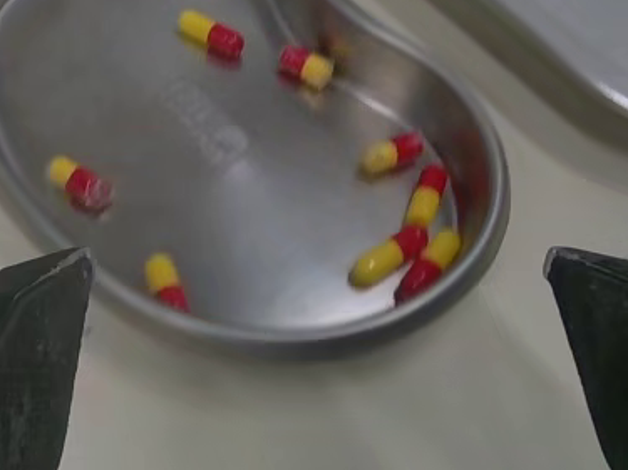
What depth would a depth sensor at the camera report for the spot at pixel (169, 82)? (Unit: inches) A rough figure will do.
Approximately 8 in
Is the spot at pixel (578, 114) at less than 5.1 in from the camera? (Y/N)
N
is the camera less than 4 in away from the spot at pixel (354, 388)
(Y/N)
N
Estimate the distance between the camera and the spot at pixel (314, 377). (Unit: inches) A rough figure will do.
Approximately 6 in
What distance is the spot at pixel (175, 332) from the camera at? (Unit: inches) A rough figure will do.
Approximately 5 in
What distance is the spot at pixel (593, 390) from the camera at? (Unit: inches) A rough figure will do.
Approximately 4 in
